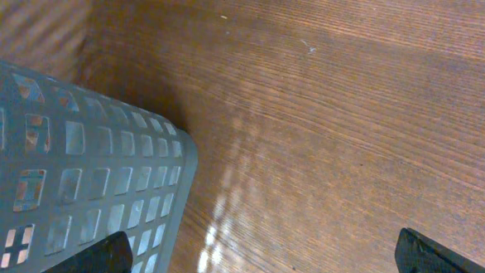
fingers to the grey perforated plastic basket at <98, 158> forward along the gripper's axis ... 103 mm
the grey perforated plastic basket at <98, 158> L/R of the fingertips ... left
